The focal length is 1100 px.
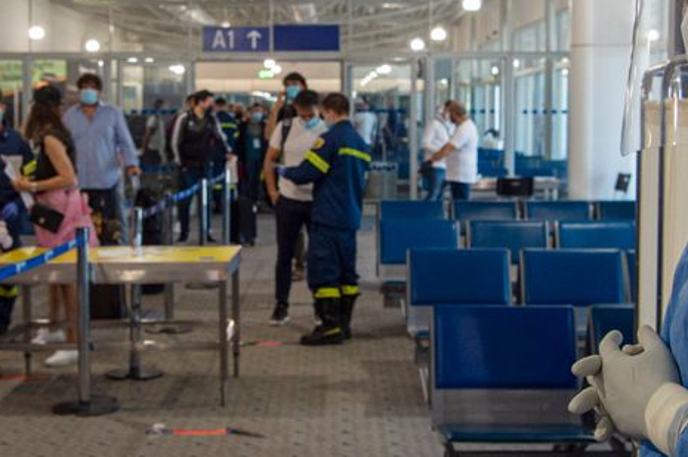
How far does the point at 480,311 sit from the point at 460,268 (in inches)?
56.9

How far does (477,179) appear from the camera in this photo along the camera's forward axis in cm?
1327

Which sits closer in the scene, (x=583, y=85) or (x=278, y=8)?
(x=583, y=85)

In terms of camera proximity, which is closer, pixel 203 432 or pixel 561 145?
pixel 203 432

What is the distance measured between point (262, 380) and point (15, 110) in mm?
10919

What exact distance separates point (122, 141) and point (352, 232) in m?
2.32

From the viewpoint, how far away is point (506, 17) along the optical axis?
17.2m

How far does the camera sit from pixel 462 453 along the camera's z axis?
4.31 m

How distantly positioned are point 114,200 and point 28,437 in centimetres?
381

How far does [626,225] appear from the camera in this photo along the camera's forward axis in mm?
7056

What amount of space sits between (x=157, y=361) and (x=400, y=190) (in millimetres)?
9851

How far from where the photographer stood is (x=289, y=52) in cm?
1601

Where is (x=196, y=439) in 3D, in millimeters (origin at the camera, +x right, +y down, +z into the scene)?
(-760, 1084, 5696)

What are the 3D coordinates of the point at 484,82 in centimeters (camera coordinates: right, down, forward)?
(213, -223, 1654)

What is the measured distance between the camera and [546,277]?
613 centimetres

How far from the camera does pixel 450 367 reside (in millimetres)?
4632

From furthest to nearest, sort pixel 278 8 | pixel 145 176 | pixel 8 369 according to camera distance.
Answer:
pixel 278 8 → pixel 145 176 → pixel 8 369

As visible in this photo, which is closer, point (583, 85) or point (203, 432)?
point (203, 432)

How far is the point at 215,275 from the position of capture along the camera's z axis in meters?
5.95

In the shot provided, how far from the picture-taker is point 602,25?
41.1 feet

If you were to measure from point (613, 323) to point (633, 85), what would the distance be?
2.99 meters

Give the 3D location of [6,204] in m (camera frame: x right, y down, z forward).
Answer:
(-2.36, -0.17, 7.70)

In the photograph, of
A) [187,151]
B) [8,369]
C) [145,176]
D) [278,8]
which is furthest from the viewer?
[278,8]
